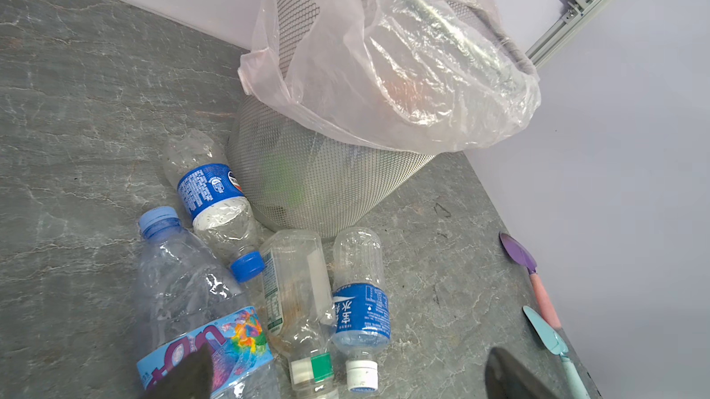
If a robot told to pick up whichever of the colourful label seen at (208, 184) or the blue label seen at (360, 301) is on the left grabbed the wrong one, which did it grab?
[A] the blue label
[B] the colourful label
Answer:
[A]
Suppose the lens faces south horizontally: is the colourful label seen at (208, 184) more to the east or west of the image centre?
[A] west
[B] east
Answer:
[B]
